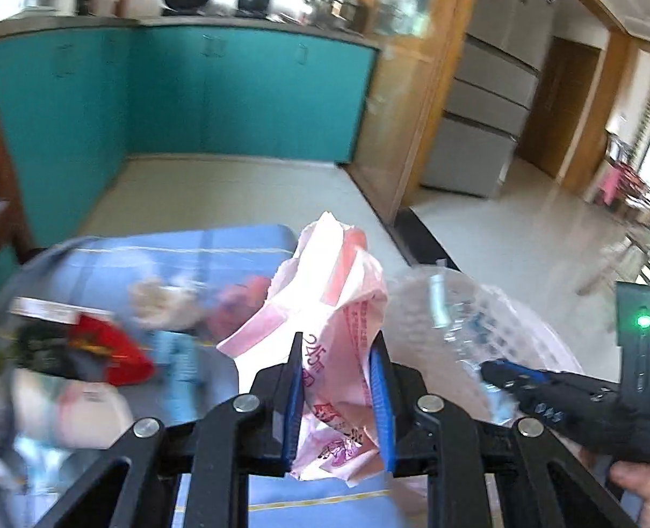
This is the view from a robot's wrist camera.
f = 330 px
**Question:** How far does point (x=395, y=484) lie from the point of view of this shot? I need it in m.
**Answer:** It's 0.228 metres away.

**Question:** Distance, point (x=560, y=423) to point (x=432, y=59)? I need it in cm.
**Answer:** About 131.1 centimetres, straight-line.

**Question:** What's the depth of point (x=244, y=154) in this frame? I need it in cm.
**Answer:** I'd estimate 170.9 centimetres.

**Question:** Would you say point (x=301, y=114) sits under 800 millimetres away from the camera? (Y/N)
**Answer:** N

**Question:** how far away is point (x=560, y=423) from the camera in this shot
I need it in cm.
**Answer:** I'd estimate 14.2 centimetres.

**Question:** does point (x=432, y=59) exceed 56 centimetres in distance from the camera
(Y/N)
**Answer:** Y

